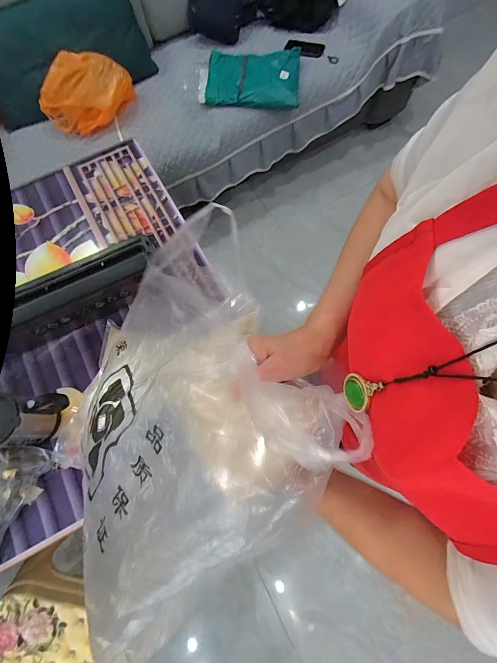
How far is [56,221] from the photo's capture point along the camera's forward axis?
724mm

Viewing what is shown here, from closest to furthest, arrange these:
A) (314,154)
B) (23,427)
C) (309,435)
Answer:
(309,435) < (23,427) < (314,154)

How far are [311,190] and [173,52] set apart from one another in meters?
0.812

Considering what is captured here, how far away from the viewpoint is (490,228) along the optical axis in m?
0.173

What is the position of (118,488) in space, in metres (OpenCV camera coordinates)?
(-0.130, 0.157, 0.310)

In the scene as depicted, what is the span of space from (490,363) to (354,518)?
0.245 metres

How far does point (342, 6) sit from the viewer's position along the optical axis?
1.173 m

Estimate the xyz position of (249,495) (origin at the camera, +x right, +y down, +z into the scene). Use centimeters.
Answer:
(0.1, 14.1, 26.8)

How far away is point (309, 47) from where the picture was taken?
3.869ft

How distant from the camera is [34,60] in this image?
3.146 ft

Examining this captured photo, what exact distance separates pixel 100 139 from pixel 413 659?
201.5 cm

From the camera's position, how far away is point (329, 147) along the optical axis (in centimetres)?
154.8

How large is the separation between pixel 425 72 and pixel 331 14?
546 millimetres

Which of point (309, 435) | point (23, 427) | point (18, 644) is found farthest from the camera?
point (18, 644)

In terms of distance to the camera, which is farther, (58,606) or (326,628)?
(326,628)

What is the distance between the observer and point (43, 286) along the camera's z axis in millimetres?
656

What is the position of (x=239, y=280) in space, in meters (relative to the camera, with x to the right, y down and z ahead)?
(-0.040, -0.222, 1.348)

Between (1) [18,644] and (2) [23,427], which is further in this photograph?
(1) [18,644]

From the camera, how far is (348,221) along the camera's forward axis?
60.37 inches

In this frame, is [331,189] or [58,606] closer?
[58,606]

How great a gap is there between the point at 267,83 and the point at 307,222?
58.9 centimetres

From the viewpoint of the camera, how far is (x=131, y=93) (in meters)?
1.053

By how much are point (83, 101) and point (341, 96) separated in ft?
3.297
